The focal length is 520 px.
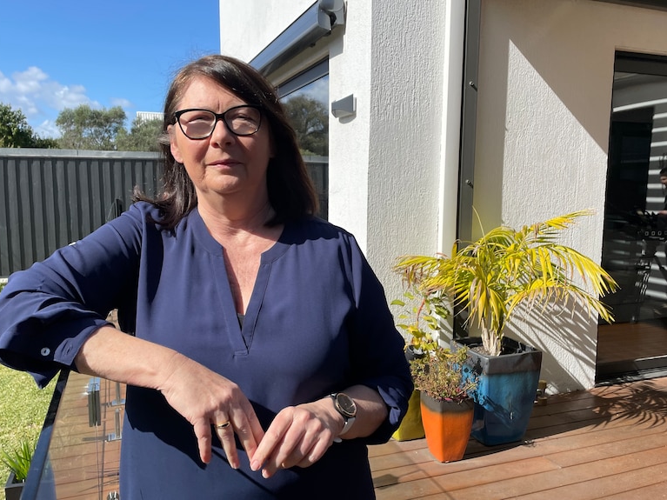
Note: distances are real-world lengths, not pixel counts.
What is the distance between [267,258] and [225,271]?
92 millimetres

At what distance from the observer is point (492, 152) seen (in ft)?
10.9

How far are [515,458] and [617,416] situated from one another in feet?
3.22

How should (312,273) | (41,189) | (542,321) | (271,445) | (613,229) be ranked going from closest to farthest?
(271,445)
(312,273)
(542,321)
(613,229)
(41,189)

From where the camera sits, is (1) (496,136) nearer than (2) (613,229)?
Yes

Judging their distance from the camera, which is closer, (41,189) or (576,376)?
(576,376)

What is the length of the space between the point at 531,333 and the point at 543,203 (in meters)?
0.88

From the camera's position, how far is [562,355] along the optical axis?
3631 mm

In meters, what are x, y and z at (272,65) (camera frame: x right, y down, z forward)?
(-0.56, -1.71, 4.82)

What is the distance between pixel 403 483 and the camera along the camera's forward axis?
8.50 ft

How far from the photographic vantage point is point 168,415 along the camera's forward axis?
993mm

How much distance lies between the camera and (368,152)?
307cm

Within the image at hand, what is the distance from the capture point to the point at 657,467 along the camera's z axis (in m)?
2.72

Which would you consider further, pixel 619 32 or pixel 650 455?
pixel 619 32

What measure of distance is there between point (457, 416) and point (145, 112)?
4457 centimetres

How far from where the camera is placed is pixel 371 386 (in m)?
1.10

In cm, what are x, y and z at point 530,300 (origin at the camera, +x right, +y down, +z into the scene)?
(108, 28, 286)

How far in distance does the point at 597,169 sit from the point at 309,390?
332 cm

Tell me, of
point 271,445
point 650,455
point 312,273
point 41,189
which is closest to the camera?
point 271,445

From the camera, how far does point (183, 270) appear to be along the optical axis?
41.8 inches

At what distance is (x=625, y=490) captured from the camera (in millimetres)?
2516

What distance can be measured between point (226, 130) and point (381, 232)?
7.05 ft

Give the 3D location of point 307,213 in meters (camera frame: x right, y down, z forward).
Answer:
(-0.06, -0.09, 1.25)
